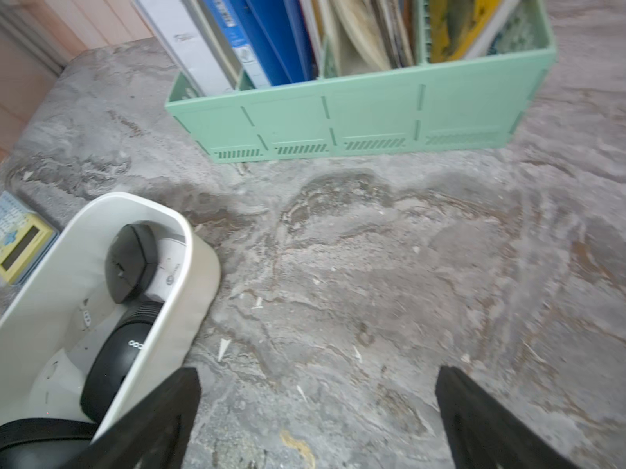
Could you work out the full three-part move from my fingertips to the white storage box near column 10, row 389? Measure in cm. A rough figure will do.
Left by 31cm, down by 16cm and forward by 10cm
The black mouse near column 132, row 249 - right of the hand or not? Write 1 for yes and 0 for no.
0
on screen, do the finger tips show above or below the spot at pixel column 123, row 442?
Above
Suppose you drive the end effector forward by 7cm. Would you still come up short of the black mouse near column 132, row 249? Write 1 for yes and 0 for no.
1
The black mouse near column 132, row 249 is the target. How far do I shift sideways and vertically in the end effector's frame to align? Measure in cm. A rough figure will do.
Left by 18cm and down by 4cm
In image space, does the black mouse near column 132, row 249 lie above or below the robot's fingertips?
Above
